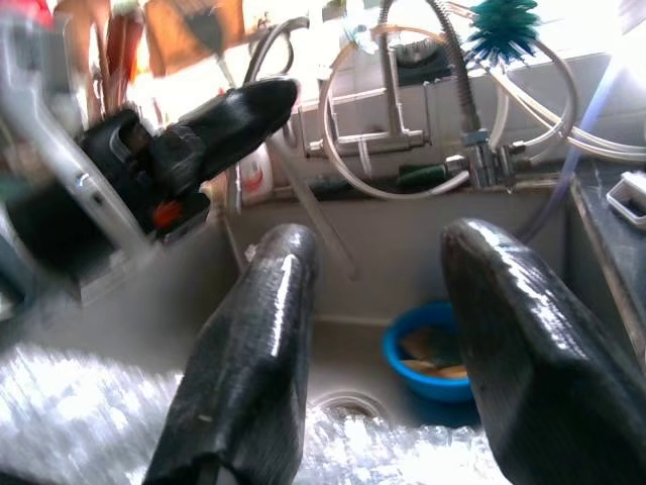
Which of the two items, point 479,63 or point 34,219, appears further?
point 479,63

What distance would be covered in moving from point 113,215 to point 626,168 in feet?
1.536

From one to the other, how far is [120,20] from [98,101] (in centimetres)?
13.5

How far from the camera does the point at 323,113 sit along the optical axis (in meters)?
0.561

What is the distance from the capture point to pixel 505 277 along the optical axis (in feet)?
0.223

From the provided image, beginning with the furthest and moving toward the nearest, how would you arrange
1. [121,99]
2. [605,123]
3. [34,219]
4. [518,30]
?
[121,99]
[605,123]
[518,30]
[34,219]

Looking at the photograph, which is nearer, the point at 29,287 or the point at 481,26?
the point at 29,287

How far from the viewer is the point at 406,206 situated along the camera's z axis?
1.826 ft

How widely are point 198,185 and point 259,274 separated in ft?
0.457

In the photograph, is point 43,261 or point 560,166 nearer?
point 43,261

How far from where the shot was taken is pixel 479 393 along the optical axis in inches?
2.96

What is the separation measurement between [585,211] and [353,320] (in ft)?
1.276

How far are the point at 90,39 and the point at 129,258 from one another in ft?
1.926

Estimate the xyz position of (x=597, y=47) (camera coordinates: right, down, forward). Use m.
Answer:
(0.297, -0.204, 0.441)

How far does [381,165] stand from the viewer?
22.44 inches

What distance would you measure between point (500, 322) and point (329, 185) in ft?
1.784

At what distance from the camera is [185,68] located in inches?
26.66

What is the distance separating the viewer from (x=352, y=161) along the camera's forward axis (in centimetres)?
58.0

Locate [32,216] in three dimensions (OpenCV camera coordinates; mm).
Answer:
(-116, -7, 157)

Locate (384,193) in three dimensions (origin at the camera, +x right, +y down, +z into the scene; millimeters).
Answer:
(79, -55, 542)

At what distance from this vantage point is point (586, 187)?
1.339 feet

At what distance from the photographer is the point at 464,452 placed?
5.05 inches

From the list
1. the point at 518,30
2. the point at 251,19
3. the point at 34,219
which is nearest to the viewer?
the point at 34,219
